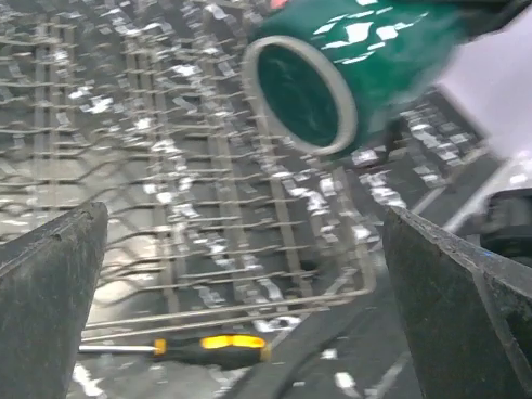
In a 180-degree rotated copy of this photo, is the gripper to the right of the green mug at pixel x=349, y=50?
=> Yes
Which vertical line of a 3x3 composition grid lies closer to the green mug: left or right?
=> Right
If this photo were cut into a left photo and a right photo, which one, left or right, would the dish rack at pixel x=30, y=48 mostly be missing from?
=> Right
